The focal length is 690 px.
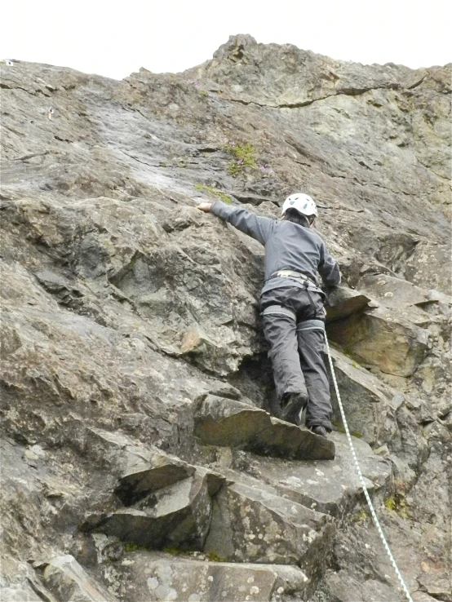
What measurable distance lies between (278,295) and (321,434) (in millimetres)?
1850

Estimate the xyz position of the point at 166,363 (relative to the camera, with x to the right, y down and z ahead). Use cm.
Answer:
(-66, 70, 774)

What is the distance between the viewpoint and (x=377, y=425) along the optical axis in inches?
359

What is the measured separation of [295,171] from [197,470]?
32.5 feet

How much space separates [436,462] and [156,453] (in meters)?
4.74

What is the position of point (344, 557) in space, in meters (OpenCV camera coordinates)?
(1.24, 2.68, 7.22)

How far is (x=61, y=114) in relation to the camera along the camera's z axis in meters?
13.4

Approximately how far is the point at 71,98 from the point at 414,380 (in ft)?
29.8

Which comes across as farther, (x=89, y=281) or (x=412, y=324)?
(x=412, y=324)

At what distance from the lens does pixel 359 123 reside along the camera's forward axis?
18.7 metres

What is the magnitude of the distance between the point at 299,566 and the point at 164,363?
2616mm

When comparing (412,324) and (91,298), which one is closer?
(91,298)

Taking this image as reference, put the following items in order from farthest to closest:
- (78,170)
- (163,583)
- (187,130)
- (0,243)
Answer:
(187,130)
(78,170)
(0,243)
(163,583)

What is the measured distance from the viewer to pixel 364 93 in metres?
19.2

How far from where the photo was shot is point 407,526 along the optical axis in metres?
8.22

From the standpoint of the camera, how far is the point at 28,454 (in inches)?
234

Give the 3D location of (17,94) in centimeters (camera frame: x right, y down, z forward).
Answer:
(-394, -390, 1307)

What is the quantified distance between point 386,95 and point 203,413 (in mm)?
14765

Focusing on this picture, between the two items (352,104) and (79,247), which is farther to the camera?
(352,104)

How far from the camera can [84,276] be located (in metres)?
8.41

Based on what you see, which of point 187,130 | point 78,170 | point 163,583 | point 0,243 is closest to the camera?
point 163,583

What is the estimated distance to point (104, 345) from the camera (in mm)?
7402

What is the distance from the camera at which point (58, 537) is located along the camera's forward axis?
5.62 metres
